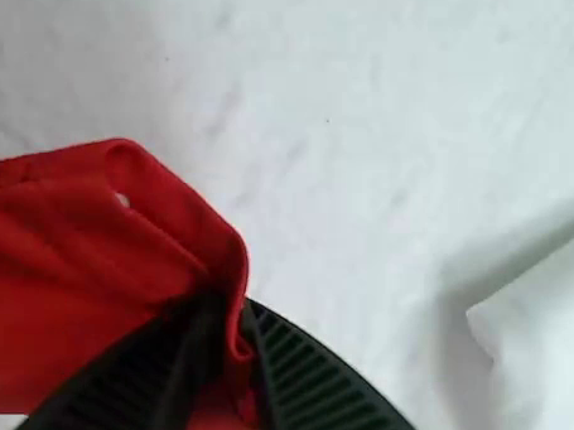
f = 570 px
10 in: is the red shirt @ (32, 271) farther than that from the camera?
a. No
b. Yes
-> a.
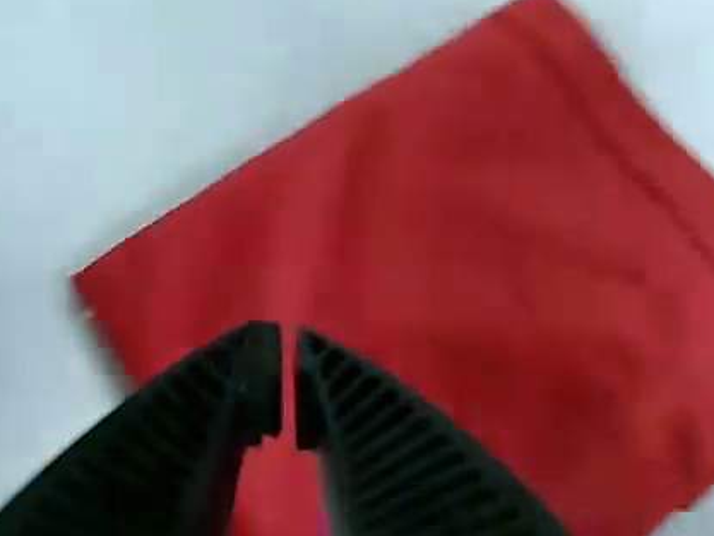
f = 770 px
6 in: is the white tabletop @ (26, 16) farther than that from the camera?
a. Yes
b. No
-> a.
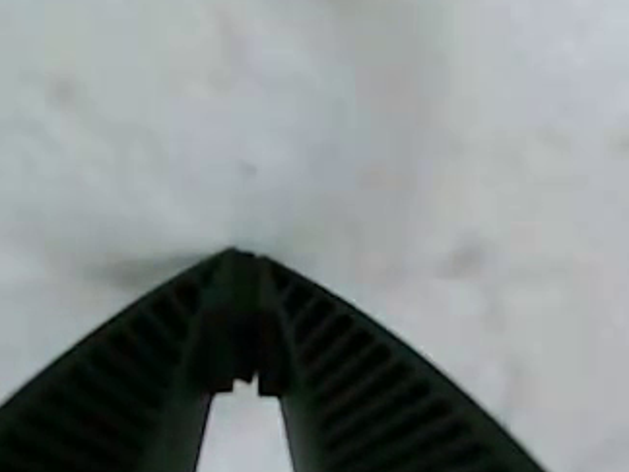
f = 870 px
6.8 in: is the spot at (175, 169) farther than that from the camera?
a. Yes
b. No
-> b.
